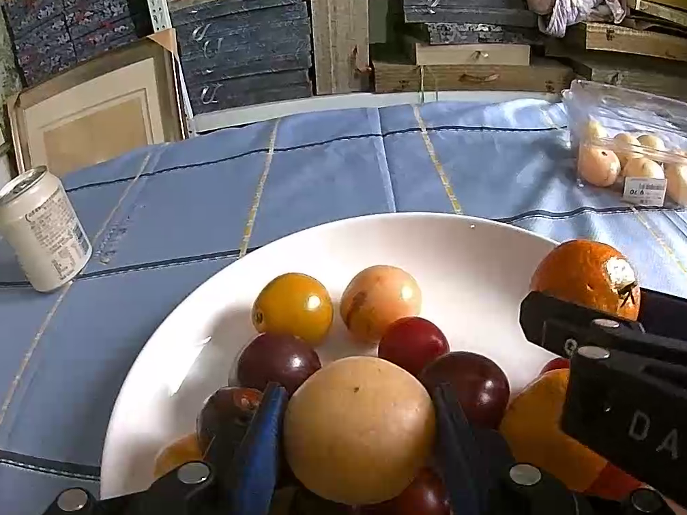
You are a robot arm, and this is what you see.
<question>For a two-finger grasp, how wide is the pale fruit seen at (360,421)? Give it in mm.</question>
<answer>Somewhere near 39 mm.</answer>
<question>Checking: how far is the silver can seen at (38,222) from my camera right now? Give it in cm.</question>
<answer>Somewhere near 23.9 cm.</answer>
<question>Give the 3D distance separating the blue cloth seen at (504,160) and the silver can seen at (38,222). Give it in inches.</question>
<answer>That's roughly 15.4 in.</answer>
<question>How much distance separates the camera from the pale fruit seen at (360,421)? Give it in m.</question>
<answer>0.100 m.</answer>
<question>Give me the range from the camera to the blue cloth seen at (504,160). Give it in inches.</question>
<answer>Somewhere near 14.0 in.</answer>
